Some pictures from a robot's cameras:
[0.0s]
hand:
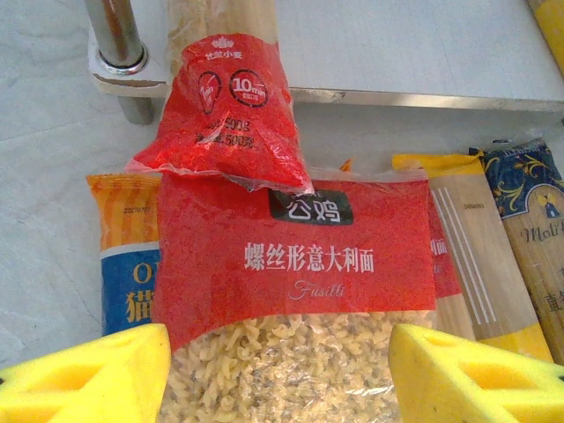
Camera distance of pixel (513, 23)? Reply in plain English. In camera coordinates, pixel (513, 23) has a depth of 12 in.
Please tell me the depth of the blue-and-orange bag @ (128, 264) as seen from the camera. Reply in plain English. In camera coordinates, the blue-and-orange bag @ (128, 264) has a depth of 8 in.
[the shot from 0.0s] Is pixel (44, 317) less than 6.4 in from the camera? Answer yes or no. No.
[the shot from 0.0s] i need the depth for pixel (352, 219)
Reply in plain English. The distance between the camera and pixel (352, 219) comes out to 8 in.
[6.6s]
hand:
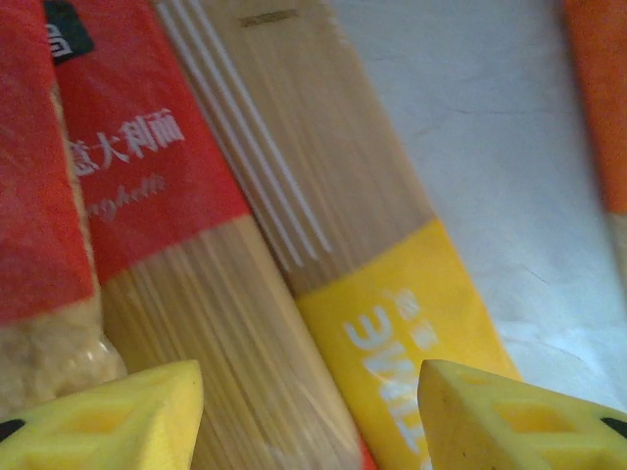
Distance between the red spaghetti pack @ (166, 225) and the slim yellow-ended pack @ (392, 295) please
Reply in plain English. Straight-line distance, the red spaghetti pack @ (166, 225) to the slim yellow-ended pack @ (392, 295): 3 in.
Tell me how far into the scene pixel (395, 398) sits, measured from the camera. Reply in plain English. Relative to the camera, pixel (395, 398) sits at a depth of 5 in.
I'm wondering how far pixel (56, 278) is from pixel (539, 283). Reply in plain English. A string stretched from pixel (539, 283) to pixel (56, 278) would measure 8 in.
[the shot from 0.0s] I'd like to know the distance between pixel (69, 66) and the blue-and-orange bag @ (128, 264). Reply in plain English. The estimated distance from the blue-and-orange bag @ (128, 264) to pixel (69, 66) is 7 in.
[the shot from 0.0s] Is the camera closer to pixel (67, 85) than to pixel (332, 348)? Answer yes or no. No.
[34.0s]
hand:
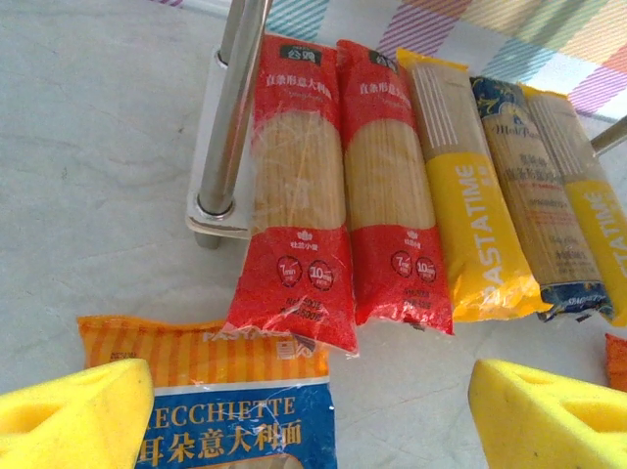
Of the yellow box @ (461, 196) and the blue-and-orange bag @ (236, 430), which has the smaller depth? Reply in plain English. Looking at the yellow box @ (461, 196) and the blue-and-orange bag @ (236, 430), what sits nearer the lens is the blue-and-orange bag.
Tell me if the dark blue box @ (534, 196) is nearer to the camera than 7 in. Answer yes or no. No.
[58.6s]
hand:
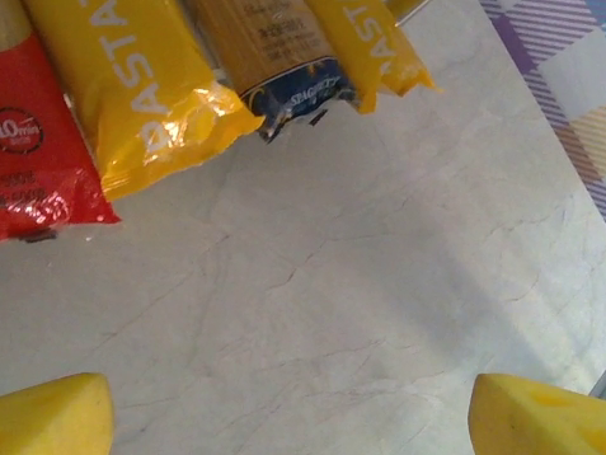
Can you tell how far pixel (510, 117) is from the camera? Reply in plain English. The depth of pixel (510, 117) is 23 in.
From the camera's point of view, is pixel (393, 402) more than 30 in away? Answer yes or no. No.
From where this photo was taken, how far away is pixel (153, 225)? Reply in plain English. Pixel (153, 225) has a depth from the camera of 12 in.
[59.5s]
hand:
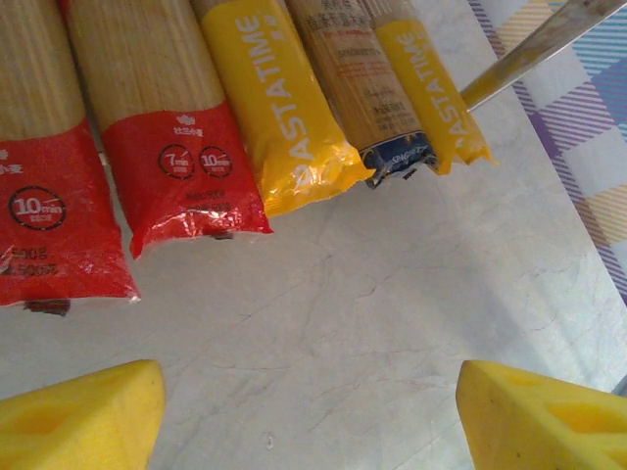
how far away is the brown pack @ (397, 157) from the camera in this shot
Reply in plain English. The depth of the brown pack @ (397, 157) is 12 in.
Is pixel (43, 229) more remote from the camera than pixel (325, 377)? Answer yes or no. No.
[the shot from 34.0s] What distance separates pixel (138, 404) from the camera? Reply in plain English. The image puts pixel (138, 404) at a depth of 3 in.
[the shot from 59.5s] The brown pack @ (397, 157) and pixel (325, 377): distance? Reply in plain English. The distance separating the brown pack @ (397, 157) and pixel (325, 377) is roughly 7 in.
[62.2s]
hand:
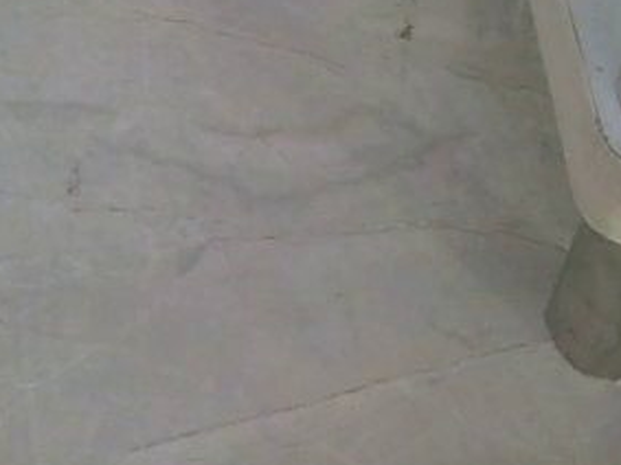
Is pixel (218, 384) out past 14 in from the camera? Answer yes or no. No.
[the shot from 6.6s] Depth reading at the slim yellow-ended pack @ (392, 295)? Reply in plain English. The estimated depth of the slim yellow-ended pack @ (392, 295) from the camera is 6 in.
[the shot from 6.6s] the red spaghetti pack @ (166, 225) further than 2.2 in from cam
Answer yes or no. Yes.
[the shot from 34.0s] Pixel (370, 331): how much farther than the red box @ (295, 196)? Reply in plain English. Seen from the camera, pixel (370, 331) lies further off than the red box @ (295, 196) by about 3 in.
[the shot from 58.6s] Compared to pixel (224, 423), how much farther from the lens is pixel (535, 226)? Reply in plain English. Seen from the camera, pixel (535, 226) lies further off than pixel (224, 423) by about 9 in.
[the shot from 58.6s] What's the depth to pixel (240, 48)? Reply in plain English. Pixel (240, 48) is at a depth of 11 in.
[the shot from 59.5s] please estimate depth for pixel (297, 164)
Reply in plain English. From where the picture was taken, pixel (297, 164) is about 10 in away.
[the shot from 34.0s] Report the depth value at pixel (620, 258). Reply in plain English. Measured from the camera, pixel (620, 258) is 14 in away.
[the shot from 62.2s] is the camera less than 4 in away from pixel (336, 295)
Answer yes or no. No.
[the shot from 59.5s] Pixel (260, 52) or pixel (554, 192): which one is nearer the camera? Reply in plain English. From the camera's viewpoint, the closer of pixel (260, 52) and pixel (554, 192) is pixel (260, 52).
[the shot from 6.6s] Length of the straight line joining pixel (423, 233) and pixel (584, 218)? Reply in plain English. A straight line from pixel (423, 233) to pixel (584, 218) would be 4 in long.
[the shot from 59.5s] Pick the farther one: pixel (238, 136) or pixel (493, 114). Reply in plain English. From the camera's viewpoint, the farther of pixel (238, 136) and pixel (493, 114) is pixel (493, 114).
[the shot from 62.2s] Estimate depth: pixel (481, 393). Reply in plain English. The z-distance from the camera to pixel (481, 393) is 7 in.
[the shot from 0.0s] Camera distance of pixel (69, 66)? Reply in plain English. Pixel (69, 66) is at a depth of 11 in.
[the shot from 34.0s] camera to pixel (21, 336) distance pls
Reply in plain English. Measured from the camera, pixel (21, 336) is 11 in away.
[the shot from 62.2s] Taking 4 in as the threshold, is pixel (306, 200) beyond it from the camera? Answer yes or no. Yes.
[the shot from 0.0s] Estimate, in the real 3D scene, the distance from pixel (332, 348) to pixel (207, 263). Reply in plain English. A straight line from pixel (332, 348) to pixel (207, 263) would be 3 in long.
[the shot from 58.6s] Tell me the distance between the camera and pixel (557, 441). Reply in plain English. The depth at pixel (557, 441) is 3 in.
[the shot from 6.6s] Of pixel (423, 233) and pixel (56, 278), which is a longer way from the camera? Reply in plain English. Of pixel (423, 233) and pixel (56, 278), the one farther from the camera is pixel (423, 233).
